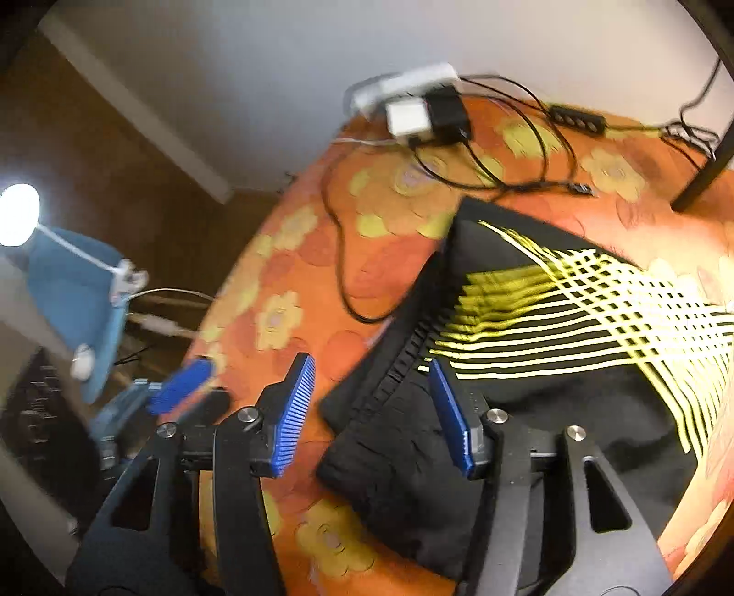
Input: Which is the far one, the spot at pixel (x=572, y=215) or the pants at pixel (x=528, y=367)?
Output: the spot at pixel (x=572, y=215)
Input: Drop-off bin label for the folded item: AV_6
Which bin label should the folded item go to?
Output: The folded item should go to the bin labelled AV_6.
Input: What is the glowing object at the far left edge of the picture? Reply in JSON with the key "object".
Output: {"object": "lamp"}
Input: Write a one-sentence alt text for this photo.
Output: A robot gripper with blue finger pads is above a folded black garment with yellow lines on an orange floral cloth, with a power strip and cables behind it.
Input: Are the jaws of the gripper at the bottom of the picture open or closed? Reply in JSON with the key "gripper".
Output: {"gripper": "open"}
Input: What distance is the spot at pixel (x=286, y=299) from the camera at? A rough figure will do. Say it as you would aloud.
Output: twenty-nine centimetres
